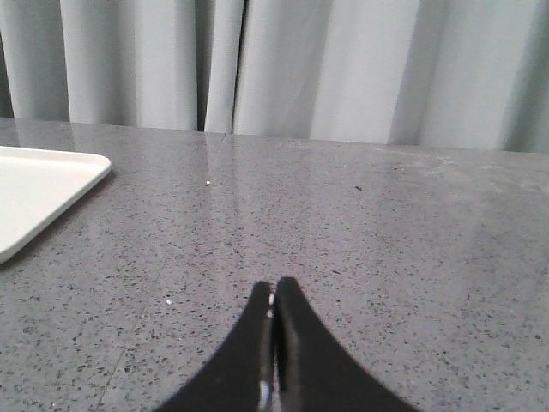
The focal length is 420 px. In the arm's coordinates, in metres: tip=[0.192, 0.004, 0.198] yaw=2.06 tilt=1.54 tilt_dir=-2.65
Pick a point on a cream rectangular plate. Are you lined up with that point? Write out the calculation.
Cream rectangular plate: at (39, 193)
Where the gripper would land if lowered vertically: below the picture
Error right in the picture ≈ -0.213 m
Error up in the picture ≈ 0.261 m
Picture right, in the arm's axes = (cos(yaw), sin(yaw)) = (cos(2.06), sin(2.06)) = (-0.470, 0.883)
Picture up, in the arm's axes = (-sin(yaw), cos(yaw)) = (-0.883, -0.470)
Move = error right × picture right + error up × picture up = -0.213 × (-0.470, 0.883) + 0.261 × (-0.883, -0.470) = (-0.130, -0.311) m
Target = tip + move = (0.192, 0.004) + (-0.130, -0.311) = (0.062, -0.307) m
Distance to move = √((-0.130)² + (-0.311)²) = 0.337 m
Lined up (within 0.02 m)? 0.337 ≥ 0.02, so no
